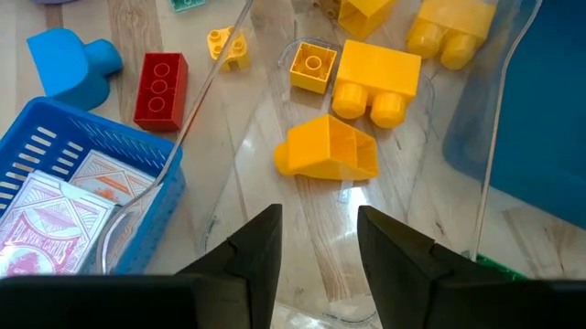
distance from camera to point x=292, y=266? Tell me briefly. Around 0.225 meters.
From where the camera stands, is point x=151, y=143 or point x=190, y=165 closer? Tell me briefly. It looks like point x=151, y=143 is nearer.
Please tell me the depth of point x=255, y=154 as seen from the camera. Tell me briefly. The camera is 0.251 meters from point x=255, y=154.
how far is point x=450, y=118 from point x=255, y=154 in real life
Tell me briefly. 0.175 meters or so.
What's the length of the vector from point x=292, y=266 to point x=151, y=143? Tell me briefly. The distance is about 0.133 meters.
